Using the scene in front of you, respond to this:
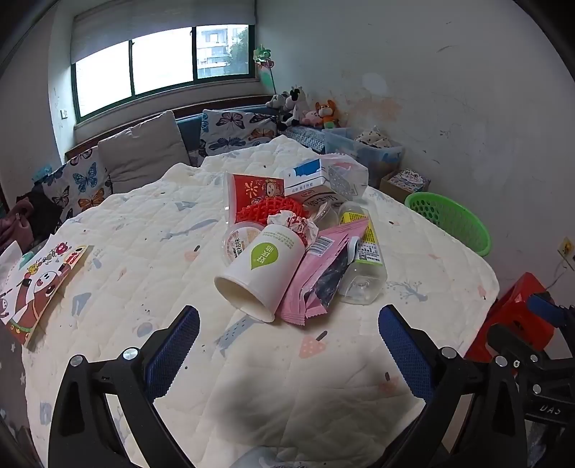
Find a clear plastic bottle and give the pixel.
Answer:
(363,266)

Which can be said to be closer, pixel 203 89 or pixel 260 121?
pixel 260 121

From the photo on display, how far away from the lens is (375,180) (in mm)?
1069

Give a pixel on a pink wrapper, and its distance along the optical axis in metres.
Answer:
(320,270), 0.206 metres

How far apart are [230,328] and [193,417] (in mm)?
104

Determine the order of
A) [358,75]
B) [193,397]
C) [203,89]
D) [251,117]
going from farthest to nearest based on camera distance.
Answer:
1. [203,89]
2. [251,117]
3. [358,75]
4. [193,397]

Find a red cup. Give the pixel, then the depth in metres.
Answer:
[251, 190], 0.310 metres

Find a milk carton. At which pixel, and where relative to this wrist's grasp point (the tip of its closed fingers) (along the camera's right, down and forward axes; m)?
(305,176), offset (0.026, -0.127, 0.158)

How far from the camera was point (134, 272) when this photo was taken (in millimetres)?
274

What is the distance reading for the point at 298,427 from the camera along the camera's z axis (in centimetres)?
14.1

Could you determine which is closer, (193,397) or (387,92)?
(193,397)

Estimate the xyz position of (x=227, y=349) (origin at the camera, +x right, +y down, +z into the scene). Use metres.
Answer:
(-0.059, 0.104, 0.199)

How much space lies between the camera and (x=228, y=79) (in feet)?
6.135

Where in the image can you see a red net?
[266,210]

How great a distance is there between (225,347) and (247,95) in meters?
2.487

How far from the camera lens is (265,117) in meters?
1.516

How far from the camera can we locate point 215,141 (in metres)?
1.390

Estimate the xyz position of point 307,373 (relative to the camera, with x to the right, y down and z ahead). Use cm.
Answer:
(1.9, 11.9, 18.2)

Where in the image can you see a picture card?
(39, 284)

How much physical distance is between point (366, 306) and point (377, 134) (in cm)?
112.1

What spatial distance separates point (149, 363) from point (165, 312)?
195 millimetres

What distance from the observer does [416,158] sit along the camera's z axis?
39.97 inches

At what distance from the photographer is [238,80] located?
184.1 cm
